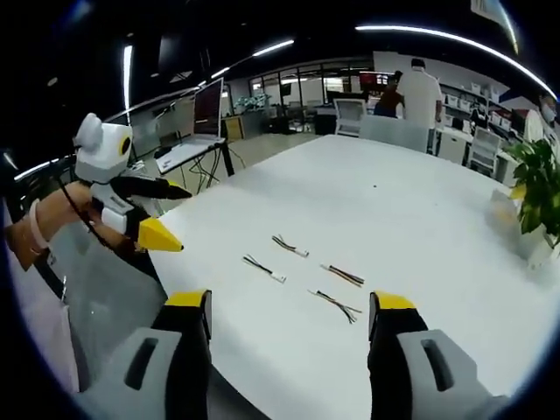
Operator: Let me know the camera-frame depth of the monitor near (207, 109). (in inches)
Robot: Approximately 25.3 inches.
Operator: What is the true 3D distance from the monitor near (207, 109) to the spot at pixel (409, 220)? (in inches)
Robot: 32.4 inches
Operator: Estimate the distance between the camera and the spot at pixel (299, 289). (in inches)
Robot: 11.3 inches from the camera.
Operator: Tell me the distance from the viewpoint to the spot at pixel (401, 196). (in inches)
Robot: Roughly 18.6 inches.
